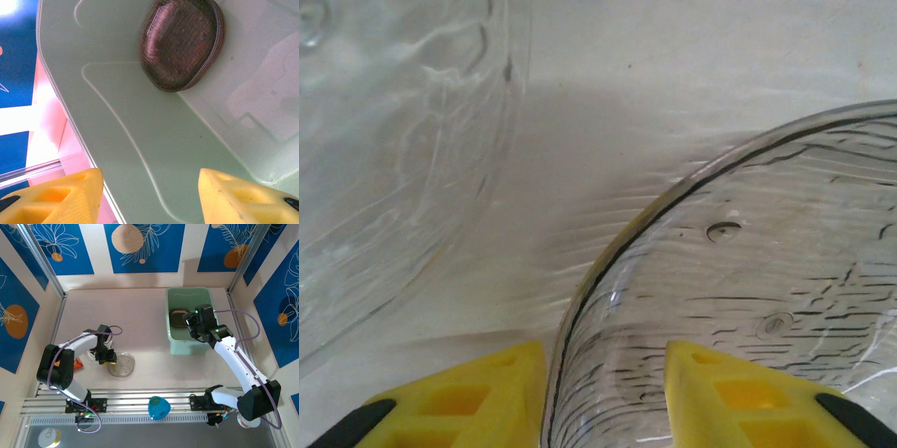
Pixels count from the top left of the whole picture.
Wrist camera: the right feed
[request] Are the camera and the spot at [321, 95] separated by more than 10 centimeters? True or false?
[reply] false
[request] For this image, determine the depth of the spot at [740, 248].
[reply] 9 centimeters
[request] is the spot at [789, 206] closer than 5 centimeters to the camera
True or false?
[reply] false
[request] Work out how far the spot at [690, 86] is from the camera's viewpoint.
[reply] 7 centimeters
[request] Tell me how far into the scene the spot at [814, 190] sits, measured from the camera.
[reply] 9 centimeters
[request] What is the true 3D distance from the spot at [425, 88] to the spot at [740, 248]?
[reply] 8 centimeters
